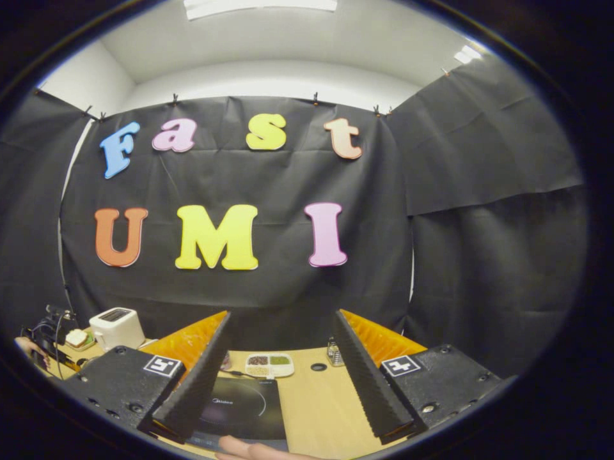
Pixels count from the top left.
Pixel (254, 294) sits 79.7 cm from the camera.
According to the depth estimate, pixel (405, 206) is 95.1 cm from the camera.
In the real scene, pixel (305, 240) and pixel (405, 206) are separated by 54.5 cm, point to point.
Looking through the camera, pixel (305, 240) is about 87.4 cm away.
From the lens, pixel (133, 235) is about 67.2 cm away.
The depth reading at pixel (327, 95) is 109.2 cm.
